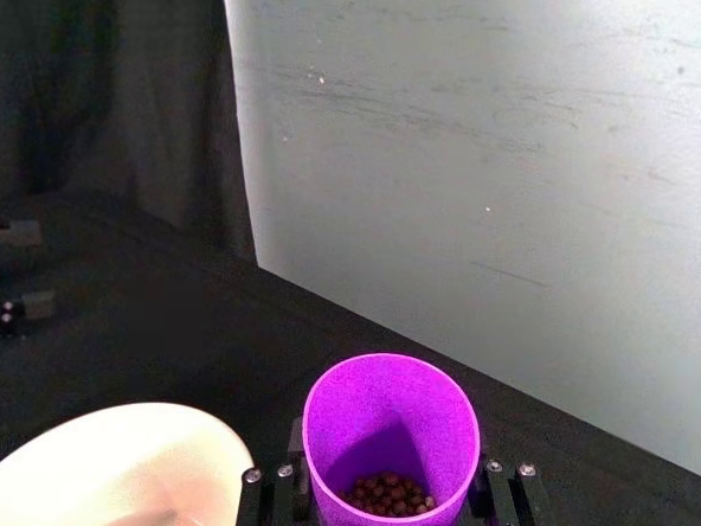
checking depth order, the mung beans at <386, 496> or the spot at <626, 417> nearer the camera?
Should be the mung beans at <386, 496>.
checking depth order, the spot at <147, 251> or the spot at <383, 154> nearer the camera?
Should be the spot at <147, 251>.
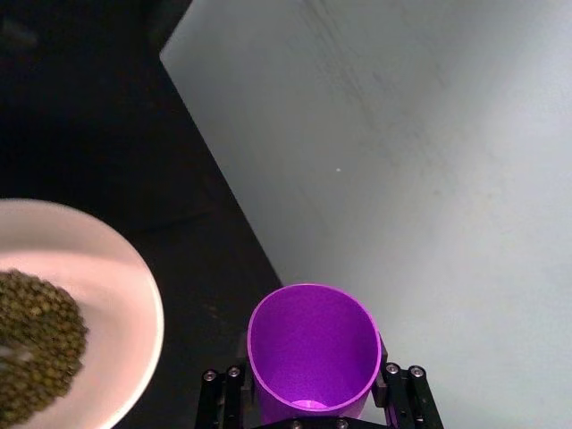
checking depth order, the bowl at <120, 304> or the spot at <161, 196> nearer the camera?
Should be the bowl at <120, 304>.
checking depth order, the spot at <336, 22> or the cup at <311, 345> nearer the camera?
Should be the cup at <311, 345>.
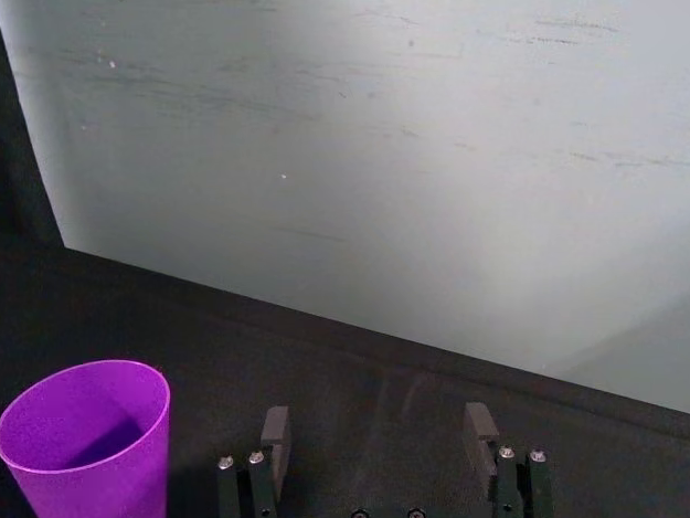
checking depth order, the spot at <385, 131> or the cup at <88, 439> nearer the camera?
Should be the cup at <88, 439>.
checking depth order, the spot at <280, 113> or the spot at <88, 450> nearer the camera?
Should be the spot at <88, 450>.
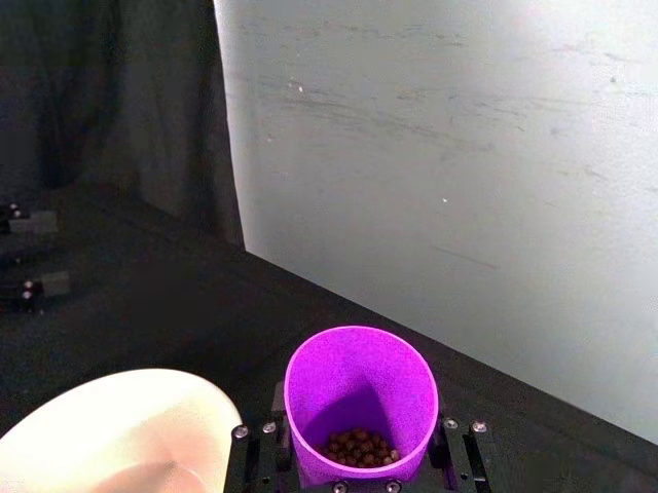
checking depth order, the spot at <160, 317> or the bowl at <114, 434> nearer the camera?
Should be the bowl at <114, 434>.
checking depth order, the spot at <599, 145> or the cup at <359, 404> nearer the camera?
Should be the cup at <359, 404>.
